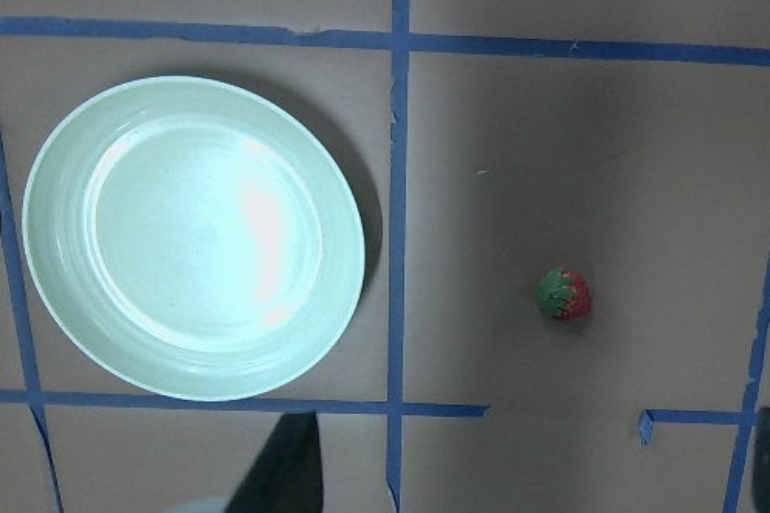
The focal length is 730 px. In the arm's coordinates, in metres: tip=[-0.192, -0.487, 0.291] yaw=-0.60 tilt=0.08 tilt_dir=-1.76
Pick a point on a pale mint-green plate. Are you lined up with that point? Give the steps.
Pale mint-green plate: at (194, 241)
Spot straight below the gripper: (496, 182)
Error right in the picture: about -0.184 m
Error up in the picture: about -0.032 m
Picture right, in the arm's axes = (cos(yaw), sin(yaw)) = (cos(-0.60), sin(-0.60)) = (0.825, -0.565)
Picture up, in the arm's axes = (-sin(yaw), cos(yaw)) = (0.565, 0.825)
Move = error right * picture right + error up * picture up = -0.184 * (0.825, -0.565) + (-0.032) * (0.565, 0.825) = (-0.170, 0.078) m
Target = tip + move = (-0.192, -0.487) + (-0.170, 0.078) = (-0.362, -0.409) m
Distance to move = sqrt((-0.170)^2 + 0.078^2) = 0.187 m
Lined up (within 0.02 m)? 0.187 >= 0.02, so no
